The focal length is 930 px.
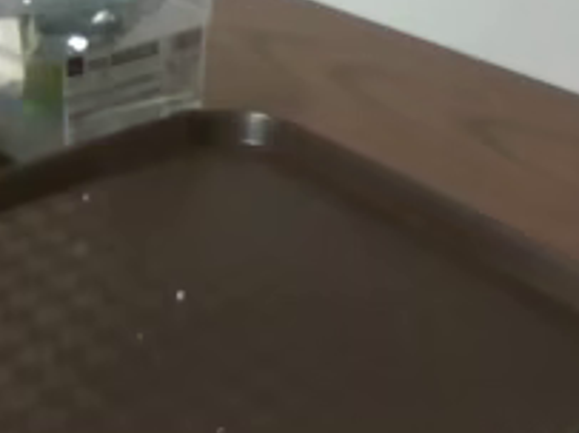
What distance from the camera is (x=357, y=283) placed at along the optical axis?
1.420 feet

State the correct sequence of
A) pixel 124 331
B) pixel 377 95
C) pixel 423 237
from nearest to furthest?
pixel 124 331, pixel 423 237, pixel 377 95

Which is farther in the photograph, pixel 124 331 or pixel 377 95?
pixel 377 95

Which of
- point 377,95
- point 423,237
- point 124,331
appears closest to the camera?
point 124,331

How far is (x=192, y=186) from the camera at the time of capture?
50.2 cm

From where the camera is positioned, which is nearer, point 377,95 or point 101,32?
point 101,32

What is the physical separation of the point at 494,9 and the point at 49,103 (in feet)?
1.123

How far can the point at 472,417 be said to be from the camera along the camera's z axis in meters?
0.356

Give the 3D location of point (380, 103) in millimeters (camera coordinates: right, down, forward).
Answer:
(62, -75, 617)

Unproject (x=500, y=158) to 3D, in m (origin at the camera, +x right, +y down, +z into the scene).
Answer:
(0.130, -0.036, 0.555)

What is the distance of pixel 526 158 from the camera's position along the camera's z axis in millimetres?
557

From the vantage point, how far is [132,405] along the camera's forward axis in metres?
0.359

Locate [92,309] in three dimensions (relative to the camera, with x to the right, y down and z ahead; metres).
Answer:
(-0.079, 0.038, 0.410)

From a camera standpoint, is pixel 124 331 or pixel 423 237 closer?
pixel 124 331

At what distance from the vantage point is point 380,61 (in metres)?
0.683

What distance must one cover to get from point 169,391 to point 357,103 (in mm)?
299

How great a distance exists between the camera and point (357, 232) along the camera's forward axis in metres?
0.470

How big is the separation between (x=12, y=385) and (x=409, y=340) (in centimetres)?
15.4

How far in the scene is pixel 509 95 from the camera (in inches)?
25.16

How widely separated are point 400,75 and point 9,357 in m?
0.367

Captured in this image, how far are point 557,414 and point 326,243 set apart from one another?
0.493ft

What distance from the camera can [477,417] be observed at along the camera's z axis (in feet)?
1.167

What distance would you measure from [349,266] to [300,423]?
10.9 cm
